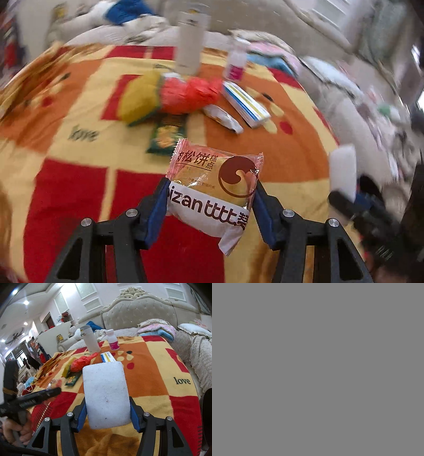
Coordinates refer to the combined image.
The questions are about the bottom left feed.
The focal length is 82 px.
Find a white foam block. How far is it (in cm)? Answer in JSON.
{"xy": [106, 393], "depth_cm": 9.9}
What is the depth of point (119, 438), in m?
0.117
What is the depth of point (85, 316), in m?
1.557
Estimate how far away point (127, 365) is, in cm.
26.9
